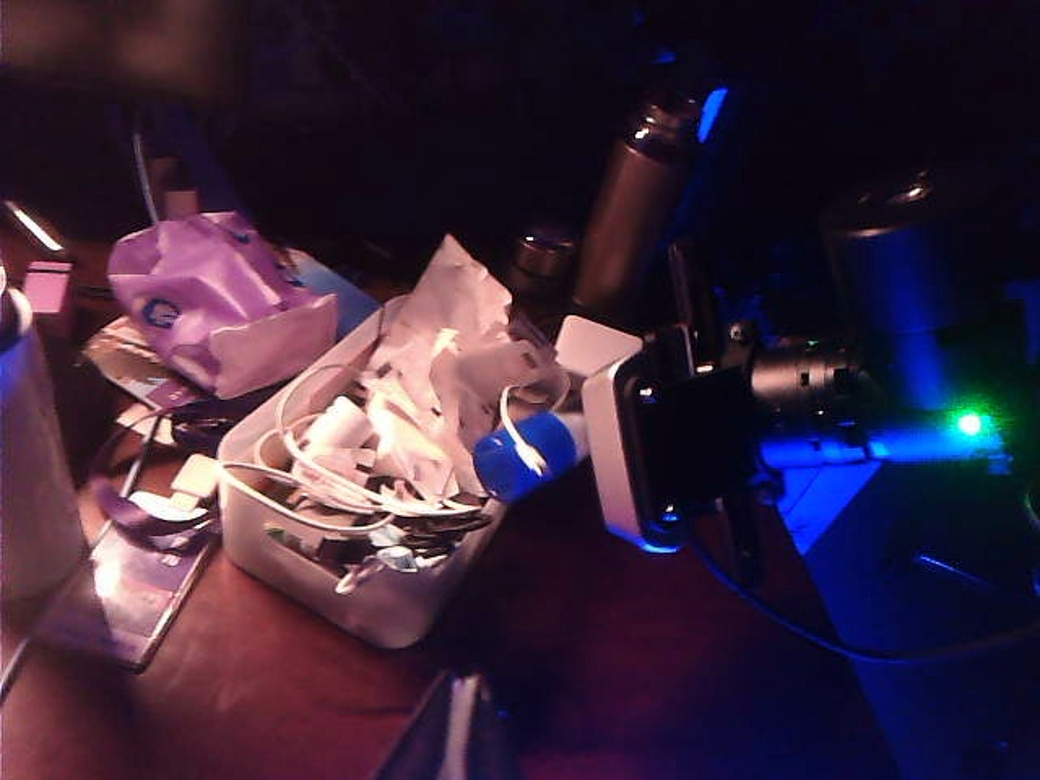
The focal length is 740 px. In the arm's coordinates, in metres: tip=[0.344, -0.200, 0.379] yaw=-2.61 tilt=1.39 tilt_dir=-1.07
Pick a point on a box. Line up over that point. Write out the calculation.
Box: at (392, 603)
Spot straight below the gripper: below the picture
Gap right in the picture: about -0.019 m
Gap up in the picture: about 0.192 m
Picture right, in the arm's axes = (cos(yaw), sin(yaw)) = (cos(-2.61), sin(-2.61)) = (-0.862, -0.507)
Picture up, in the arm's axes = (-sin(yaw), cos(yaw)) = (0.507, -0.862)
Move = gap right * picture right + gap up * picture up = -0.019 * (-0.862, -0.507) + 0.192 * (0.507, -0.862) = (0.114, -0.156) m
Goal = tip + move = (0.344, -0.200) + (0.114, -0.156) = (0.458, -0.356) m
Distance to move = sqrt(0.114^2 + (-0.156)^2) = 0.193 m
Lined up to begin with (within 0.02 m)? 0.193 >= 0.02, so no
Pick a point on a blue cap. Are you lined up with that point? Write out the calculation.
Blue cap: at (553, 444)
Spot straight below the gripper: below the picture
Gap right in the picture: about 0.048 m
Gap up in the picture: about 0.220 m
Picture right, in the arm's axes = (cos(yaw), sin(yaw)) = (cos(-2.61), sin(-2.61)) = (-0.862, -0.507)
Picture up, in the arm's axes = (-sin(yaw), cos(yaw)) = (0.507, -0.862)
Move = gap right * picture right + gap up * picture up = 0.048 * (-0.862, -0.507) + 0.220 * (0.507, -0.862) = (0.070, -0.214) m
Goal = tip + move = (0.344, -0.200) + (0.070, -0.214) = (0.414, -0.414) m
Distance to move = sqrt(0.070^2 + (-0.214)^2) = 0.225 m
Lined up (within 0.02 m)? 0.225 >= 0.02, so no
